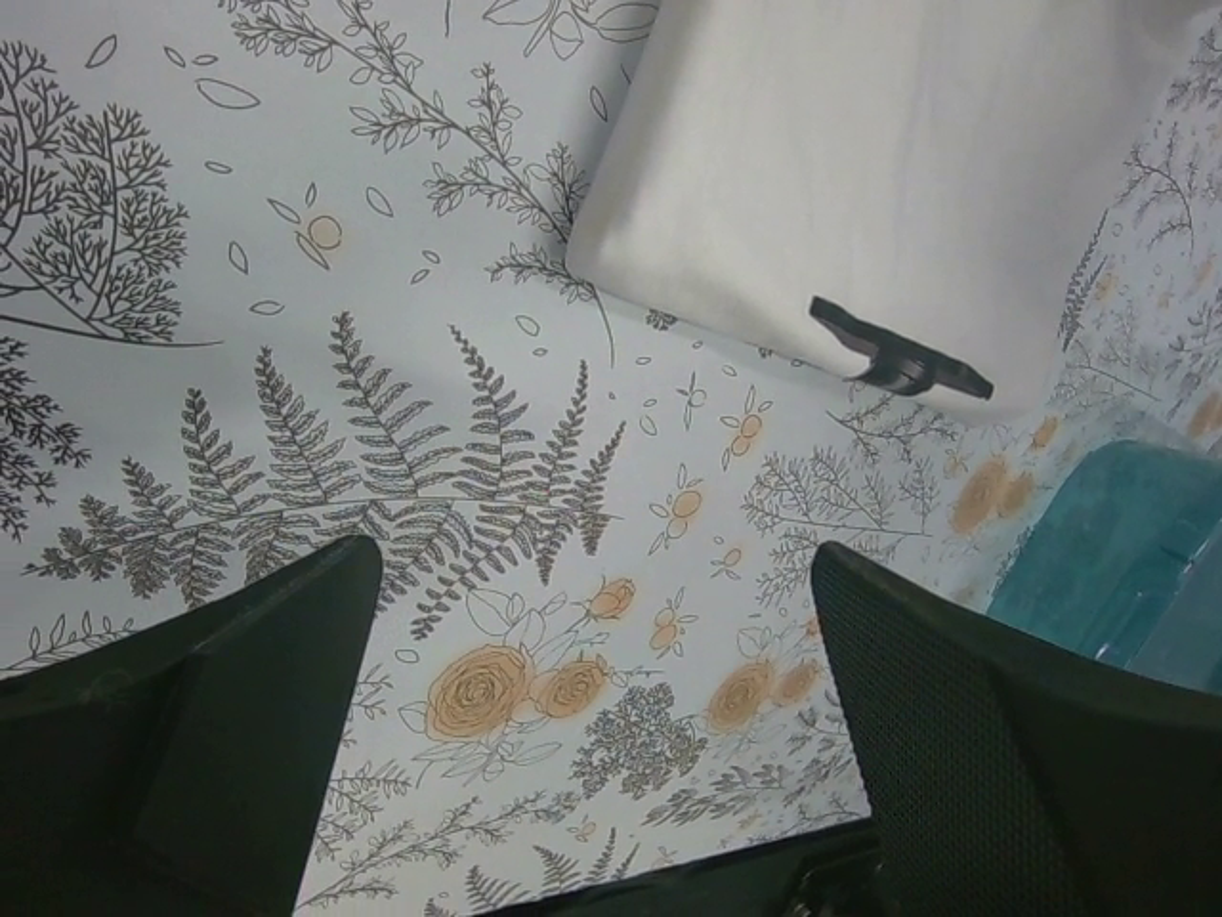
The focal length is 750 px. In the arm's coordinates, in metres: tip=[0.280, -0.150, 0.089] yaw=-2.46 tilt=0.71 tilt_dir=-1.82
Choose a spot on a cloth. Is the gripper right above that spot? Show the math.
Cloth: pixel (905, 163)
Going straight down, the gripper lands at: (438, 426)
Error right in the picture ≈ 0.157 m
Error up in the picture ≈ 0.062 m
Picture right, in the arm's axes = (cos(yaw), sin(yaw)) = (cos(-2.46), sin(-2.46)) = (-0.777, -0.630)
Picture up, in the arm's axes = (-sin(yaw), cos(yaw)) = (0.630, -0.777)
Move = error right · picture right + error up · picture up = 0.157 · (-0.777, -0.630) + 0.062 · (0.630, -0.777) = (-0.083, -0.147) m
Goal = tip + move = (0.280, -0.150) + (-0.083, -0.147) = (0.197, -0.297) m
Length of the move = √((-0.083)² + (-0.147)²) = 0.169 m
Lined up (within 0.02 m)? 0.169 ≥ 0.02, so no
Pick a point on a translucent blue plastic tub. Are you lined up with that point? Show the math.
Translucent blue plastic tub: pixel (1114, 577)
Going straight down, the gripper lands at: (438, 426)
Error right in the picture ≈ 0.337 m
Error up in the picture ≈ -0.148 m
Picture right, in the arm's axes = (cos(yaw), sin(yaw)) = (cos(-2.46), sin(-2.46)) = (-0.777, -0.630)
Picture up, in the arm's axes = (-sin(yaw), cos(yaw)) = (0.630, -0.777)
Move = error right · picture right + error up · picture up = 0.337 · (-0.777, -0.630) + (-0.148) · (0.630, -0.777) = (-0.355, -0.097) m
Goal = tip + move = (0.280, -0.150) + (-0.355, -0.097) = (-0.075, -0.247) m
Length of the move = √((-0.355)² + (-0.097)²) = 0.368 m
Lined up (within 0.02 m)? 0.368 ≥ 0.02, so no
